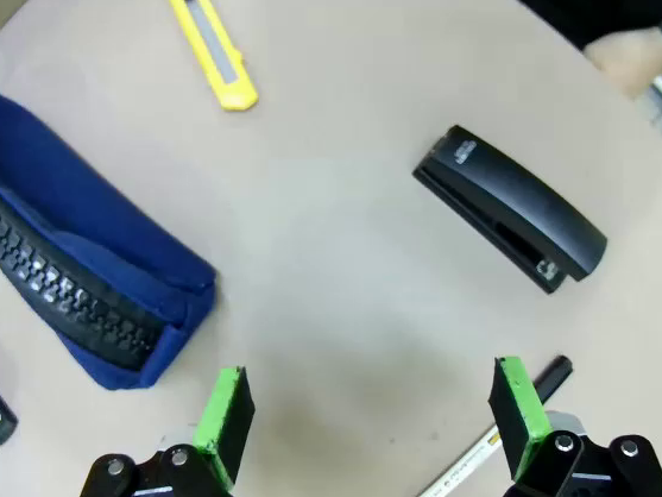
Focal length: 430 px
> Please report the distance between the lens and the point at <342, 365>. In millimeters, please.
Approximately 241 mm.
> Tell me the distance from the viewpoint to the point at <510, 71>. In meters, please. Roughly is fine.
The point at <510, 71> sits about 0.28 m away.
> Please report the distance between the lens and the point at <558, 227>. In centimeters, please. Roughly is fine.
Depth: 21 cm.
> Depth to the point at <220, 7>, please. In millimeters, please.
Depth: 264 mm.
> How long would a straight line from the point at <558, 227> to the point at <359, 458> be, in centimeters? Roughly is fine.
Just about 17 cm.
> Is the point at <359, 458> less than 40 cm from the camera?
yes
